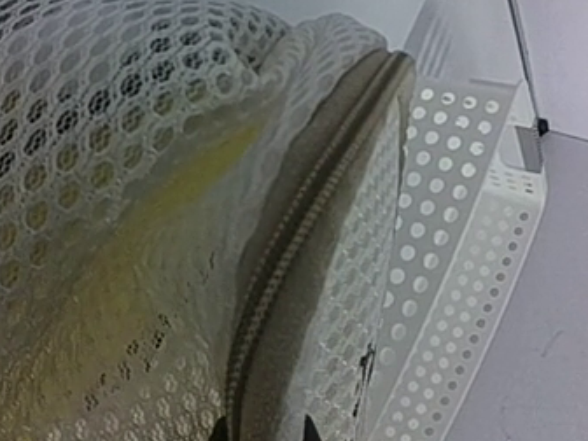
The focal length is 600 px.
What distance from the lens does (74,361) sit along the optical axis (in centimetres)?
13.3

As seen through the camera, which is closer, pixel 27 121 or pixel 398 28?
pixel 27 121

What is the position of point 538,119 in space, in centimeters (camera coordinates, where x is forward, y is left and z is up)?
(83.8, -36.7, 14.2)

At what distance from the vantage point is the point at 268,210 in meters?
0.08

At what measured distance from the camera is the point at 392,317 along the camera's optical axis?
1.102ft

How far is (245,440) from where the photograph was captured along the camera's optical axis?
73 millimetres

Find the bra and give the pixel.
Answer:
(172,196)

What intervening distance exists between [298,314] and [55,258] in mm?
75

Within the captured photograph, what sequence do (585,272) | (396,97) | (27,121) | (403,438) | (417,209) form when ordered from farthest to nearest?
(585,272), (403,438), (417,209), (27,121), (396,97)

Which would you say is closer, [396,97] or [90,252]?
[396,97]

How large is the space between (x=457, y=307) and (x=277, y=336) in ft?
1.54

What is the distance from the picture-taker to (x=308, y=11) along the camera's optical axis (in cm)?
29.0

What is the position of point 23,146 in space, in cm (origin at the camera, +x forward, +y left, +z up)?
(12.6, 6.2, 1.6)

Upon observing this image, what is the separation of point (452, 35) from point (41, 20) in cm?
37.1

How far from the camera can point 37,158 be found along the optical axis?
0.13m

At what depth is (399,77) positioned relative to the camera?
9.5 centimetres

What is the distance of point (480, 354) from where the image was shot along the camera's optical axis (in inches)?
19.56
